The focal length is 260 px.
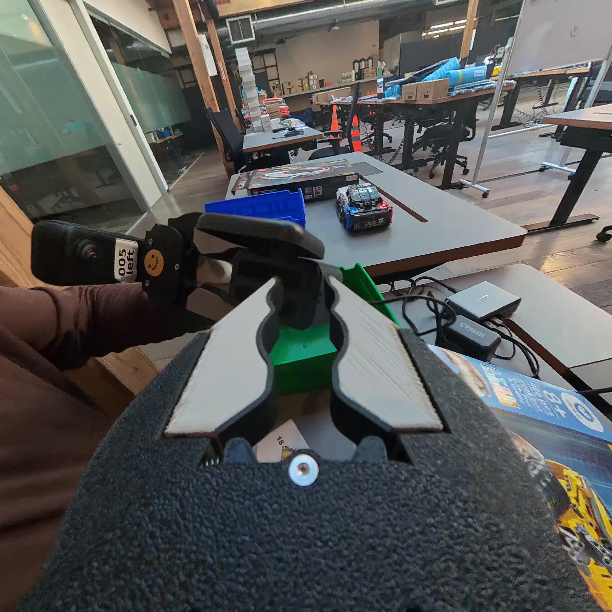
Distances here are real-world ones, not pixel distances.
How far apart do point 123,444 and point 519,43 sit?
10.761 ft

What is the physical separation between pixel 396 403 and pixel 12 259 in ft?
2.653

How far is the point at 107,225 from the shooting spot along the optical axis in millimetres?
3619

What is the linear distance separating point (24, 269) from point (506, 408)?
886 millimetres

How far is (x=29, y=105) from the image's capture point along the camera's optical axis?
2495mm

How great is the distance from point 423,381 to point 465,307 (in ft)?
1.558

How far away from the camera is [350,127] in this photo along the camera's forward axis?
254.4 centimetres

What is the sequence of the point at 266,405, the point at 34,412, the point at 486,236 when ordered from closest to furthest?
the point at 266,405
the point at 34,412
the point at 486,236

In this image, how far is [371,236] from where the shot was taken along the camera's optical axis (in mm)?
668

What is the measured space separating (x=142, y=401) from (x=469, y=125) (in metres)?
3.909

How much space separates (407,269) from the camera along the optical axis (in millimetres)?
583

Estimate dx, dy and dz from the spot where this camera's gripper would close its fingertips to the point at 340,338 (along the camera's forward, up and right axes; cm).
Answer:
(-5.1, -2.7, 1.4)

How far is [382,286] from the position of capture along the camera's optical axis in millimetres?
607

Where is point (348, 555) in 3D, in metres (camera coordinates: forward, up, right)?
(0.041, -0.040, 0.007)

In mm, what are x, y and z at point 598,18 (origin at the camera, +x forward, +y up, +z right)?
(1956, 2194, 2230)

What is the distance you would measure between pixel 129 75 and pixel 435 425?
261.45 inches

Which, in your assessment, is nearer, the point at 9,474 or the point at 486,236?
the point at 9,474

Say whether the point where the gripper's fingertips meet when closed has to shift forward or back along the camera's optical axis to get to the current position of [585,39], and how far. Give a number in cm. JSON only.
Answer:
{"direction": "forward", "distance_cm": 187.4}

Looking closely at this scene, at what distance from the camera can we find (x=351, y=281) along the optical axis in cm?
54.4

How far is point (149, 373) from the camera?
905mm

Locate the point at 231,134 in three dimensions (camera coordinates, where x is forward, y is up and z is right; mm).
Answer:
(2789, 1864, -808)

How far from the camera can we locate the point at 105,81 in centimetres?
364.4

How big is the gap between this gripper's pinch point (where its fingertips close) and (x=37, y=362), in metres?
0.360

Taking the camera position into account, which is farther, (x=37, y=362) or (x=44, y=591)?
(x=37, y=362)

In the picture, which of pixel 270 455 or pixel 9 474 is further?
pixel 270 455

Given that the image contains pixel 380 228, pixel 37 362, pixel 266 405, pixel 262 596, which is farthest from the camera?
pixel 380 228

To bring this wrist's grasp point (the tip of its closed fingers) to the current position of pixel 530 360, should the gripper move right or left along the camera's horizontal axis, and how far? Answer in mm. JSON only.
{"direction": "right", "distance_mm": 351}
